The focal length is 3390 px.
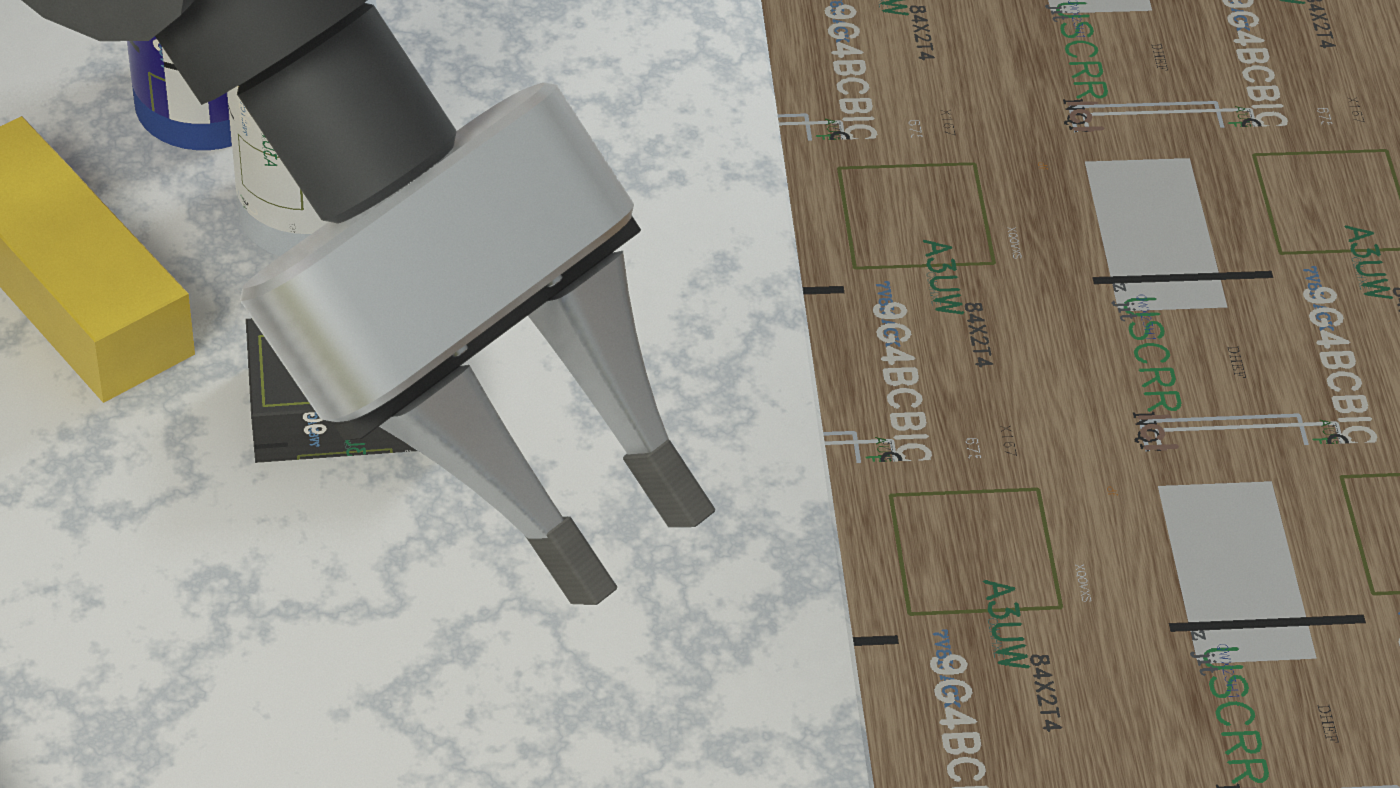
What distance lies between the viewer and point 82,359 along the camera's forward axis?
125.3 cm

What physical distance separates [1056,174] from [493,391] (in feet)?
4.081

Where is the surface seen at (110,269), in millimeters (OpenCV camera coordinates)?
(-219, -46, 1255)

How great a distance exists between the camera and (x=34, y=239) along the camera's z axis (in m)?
1.263

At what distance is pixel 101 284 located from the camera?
1250 millimetres

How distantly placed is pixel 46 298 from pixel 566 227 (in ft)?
1.273

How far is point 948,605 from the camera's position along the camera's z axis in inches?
86.41

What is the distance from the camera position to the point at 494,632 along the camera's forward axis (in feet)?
3.927

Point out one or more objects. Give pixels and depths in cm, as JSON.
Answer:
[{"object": "block", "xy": [84, 272], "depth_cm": 125.4}]

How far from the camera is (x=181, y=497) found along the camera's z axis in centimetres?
123.1

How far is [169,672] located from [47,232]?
18.9 centimetres

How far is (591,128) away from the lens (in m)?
1.365

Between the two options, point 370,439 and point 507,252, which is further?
point 370,439

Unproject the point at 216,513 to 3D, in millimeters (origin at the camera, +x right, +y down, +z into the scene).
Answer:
(-175, 43, 1227)

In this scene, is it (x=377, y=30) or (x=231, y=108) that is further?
(x=231, y=108)

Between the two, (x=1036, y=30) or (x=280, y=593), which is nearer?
(x=280, y=593)

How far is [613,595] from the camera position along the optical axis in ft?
3.970

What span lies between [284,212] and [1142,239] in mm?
1223
